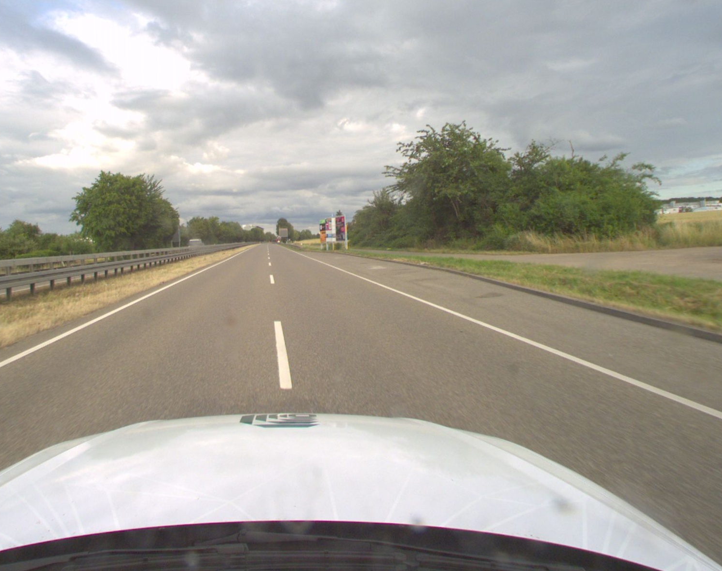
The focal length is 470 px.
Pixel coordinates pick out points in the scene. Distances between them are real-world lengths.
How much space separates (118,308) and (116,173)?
5411 cm

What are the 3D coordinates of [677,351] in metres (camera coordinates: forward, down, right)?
(6.71, 0.75, 3.76)

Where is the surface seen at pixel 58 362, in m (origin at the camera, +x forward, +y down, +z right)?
(5.46, 0.99, -3.84)

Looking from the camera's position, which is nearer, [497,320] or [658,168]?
[497,320]

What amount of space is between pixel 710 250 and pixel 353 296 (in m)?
16.5

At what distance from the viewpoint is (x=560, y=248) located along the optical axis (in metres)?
25.0

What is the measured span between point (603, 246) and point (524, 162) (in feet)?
35.5

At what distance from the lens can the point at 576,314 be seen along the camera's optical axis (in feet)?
31.5

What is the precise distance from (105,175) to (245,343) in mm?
57561

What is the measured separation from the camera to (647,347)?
22.8ft

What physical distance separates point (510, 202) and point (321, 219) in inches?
1152

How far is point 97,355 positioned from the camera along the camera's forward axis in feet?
19.0

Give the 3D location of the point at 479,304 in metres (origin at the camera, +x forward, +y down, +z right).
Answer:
(11.07, 0.36, 2.46)

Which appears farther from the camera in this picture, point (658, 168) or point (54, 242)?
point (54, 242)

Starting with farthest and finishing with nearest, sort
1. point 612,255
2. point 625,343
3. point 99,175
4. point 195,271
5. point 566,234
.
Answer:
point 99,175, point 566,234, point 195,271, point 612,255, point 625,343

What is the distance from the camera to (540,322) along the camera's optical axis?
8704mm

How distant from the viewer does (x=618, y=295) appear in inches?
480

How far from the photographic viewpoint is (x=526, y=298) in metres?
11.8

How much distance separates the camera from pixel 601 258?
791 inches

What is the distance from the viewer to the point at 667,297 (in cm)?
1111

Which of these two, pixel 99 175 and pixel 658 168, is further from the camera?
pixel 99 175

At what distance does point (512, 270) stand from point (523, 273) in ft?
5.38

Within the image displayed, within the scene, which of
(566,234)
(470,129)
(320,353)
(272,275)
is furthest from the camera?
(470,129)
